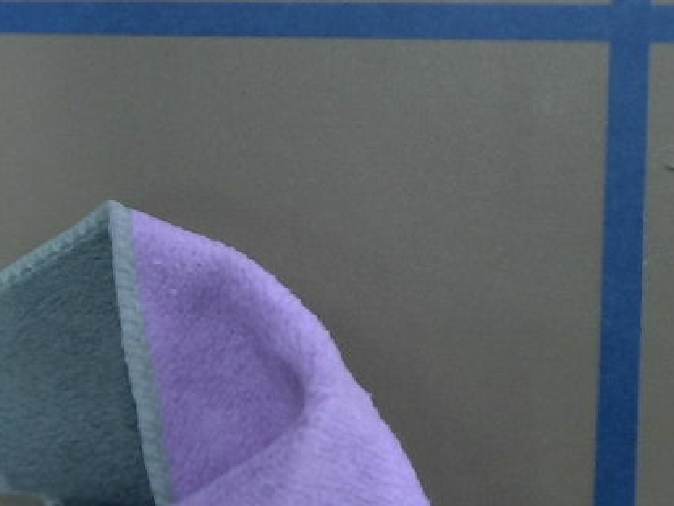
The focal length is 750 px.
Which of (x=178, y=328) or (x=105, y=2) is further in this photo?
(x=105, y=2)

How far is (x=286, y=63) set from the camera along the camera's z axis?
20.6 centimetres

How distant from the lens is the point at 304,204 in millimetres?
203

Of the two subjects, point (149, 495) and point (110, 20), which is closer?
point (149, 495)

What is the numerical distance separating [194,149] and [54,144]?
41 millimetres

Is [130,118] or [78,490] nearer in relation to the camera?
[78,490]

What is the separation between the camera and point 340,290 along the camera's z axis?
0.20 m

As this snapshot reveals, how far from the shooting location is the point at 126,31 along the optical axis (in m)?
0.21

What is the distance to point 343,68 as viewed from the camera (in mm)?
205

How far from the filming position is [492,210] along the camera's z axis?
0.652 feet

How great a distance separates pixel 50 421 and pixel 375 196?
101 millimetres

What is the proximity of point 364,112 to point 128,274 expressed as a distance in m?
0.08

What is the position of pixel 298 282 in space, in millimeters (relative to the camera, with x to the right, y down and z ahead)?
(-11, 8, 201)

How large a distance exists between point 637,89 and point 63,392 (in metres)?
0.17

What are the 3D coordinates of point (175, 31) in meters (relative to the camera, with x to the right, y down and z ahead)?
(-0.046, -0.063, 0.209)

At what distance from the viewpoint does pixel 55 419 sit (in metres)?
0.18

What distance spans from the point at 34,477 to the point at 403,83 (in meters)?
0.14

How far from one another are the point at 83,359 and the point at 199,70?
0.280 ft

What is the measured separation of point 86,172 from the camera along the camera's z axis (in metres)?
0.21

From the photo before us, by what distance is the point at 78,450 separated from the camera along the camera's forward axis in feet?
0.59

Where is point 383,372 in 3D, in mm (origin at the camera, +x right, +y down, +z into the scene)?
(12, 32, 198)
